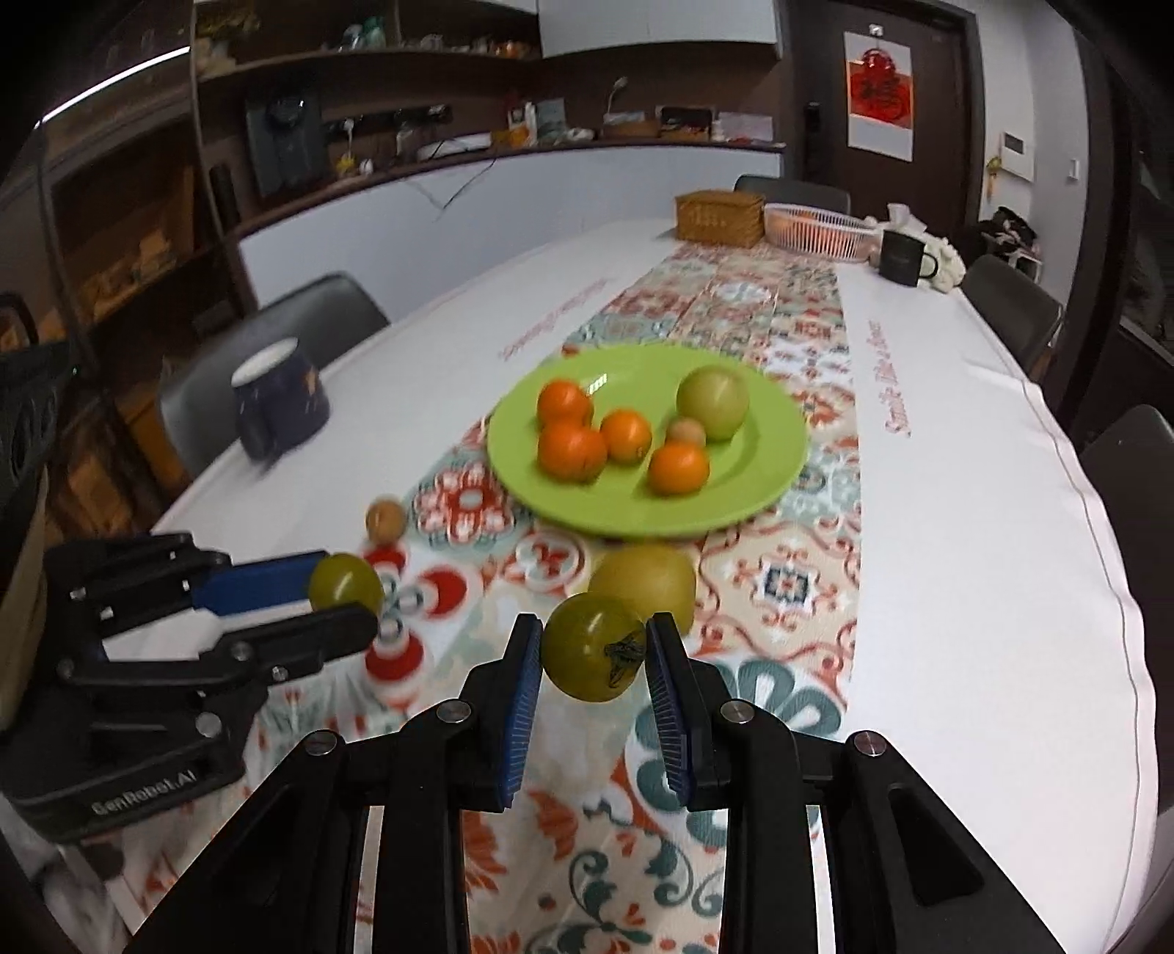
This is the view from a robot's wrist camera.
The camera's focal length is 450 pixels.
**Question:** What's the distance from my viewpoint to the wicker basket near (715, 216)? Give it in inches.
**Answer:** Maybe 28.6 in.

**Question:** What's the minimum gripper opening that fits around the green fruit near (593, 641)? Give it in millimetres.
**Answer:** Roughly 26 mm.

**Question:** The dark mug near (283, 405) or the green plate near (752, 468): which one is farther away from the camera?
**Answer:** It would be the dark mug.

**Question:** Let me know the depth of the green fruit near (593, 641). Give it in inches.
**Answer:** 4.2 in or so.

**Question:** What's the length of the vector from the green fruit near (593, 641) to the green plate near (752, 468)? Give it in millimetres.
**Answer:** It's about 199 mm.

